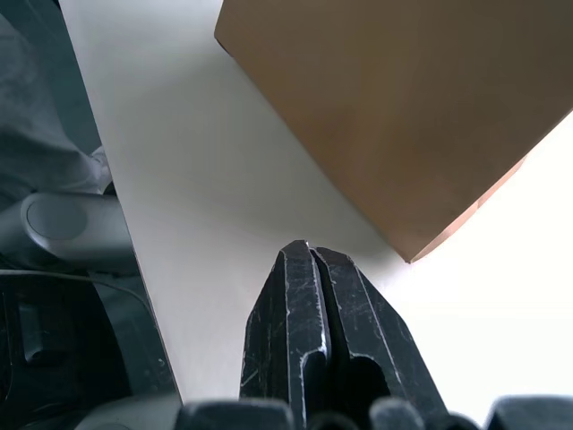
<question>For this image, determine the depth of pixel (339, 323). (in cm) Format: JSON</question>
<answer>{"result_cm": 6.2}</answer>
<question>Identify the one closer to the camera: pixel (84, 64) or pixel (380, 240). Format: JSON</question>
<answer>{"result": "pixel (380, 240)"}</answer>
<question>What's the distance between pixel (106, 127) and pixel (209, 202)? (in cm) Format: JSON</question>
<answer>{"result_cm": 8.9}</answer>
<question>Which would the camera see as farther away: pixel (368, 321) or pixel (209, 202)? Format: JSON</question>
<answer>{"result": "pixel (209, 202)"}</answer>
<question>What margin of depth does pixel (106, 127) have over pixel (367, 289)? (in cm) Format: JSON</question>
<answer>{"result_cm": 14.7}</answer>
